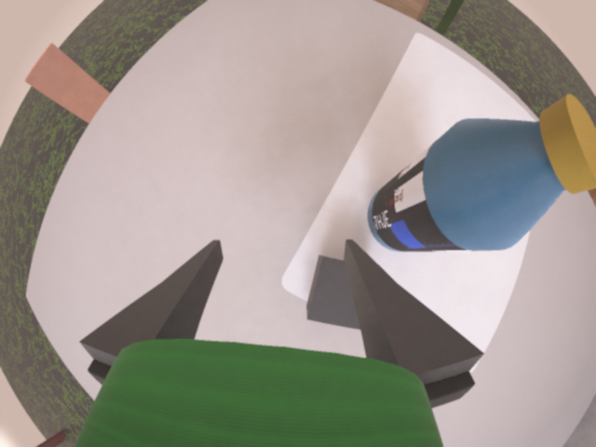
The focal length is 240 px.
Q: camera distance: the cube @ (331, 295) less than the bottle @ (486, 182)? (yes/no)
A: no
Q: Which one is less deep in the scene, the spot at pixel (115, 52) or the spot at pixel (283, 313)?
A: The spot at pixel (283, 313) is closer.
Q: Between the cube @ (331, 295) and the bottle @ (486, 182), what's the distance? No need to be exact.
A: About 119 millimeters.
